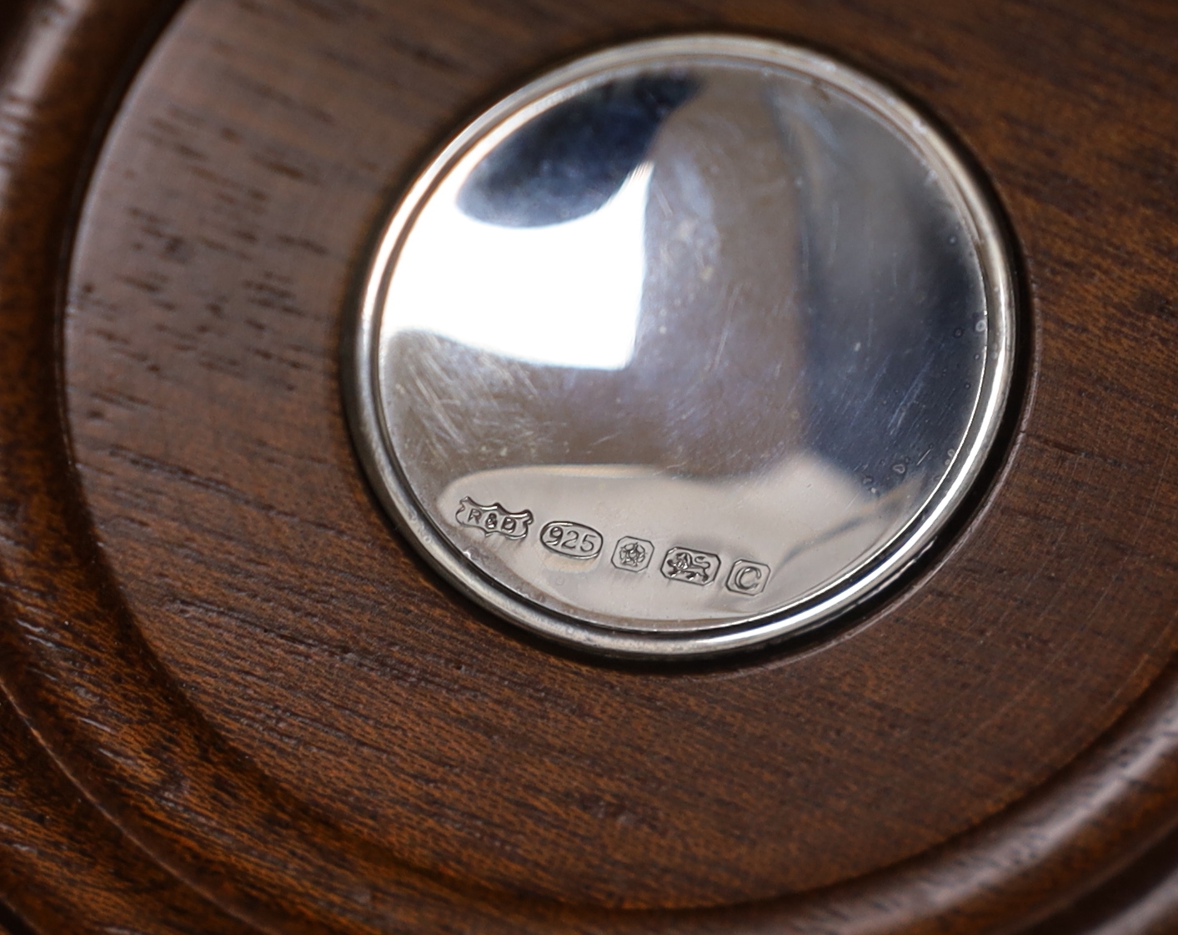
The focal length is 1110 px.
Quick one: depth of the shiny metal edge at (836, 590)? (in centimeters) 4.4 centimeters
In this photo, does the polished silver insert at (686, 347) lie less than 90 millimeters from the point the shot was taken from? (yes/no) yes
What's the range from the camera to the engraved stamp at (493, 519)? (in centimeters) 4.4 centimeters
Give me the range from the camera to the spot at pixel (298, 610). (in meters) 0.044 meters
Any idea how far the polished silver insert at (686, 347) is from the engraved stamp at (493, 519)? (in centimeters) 1.0 centimeters
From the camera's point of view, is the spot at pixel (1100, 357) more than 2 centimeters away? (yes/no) yes
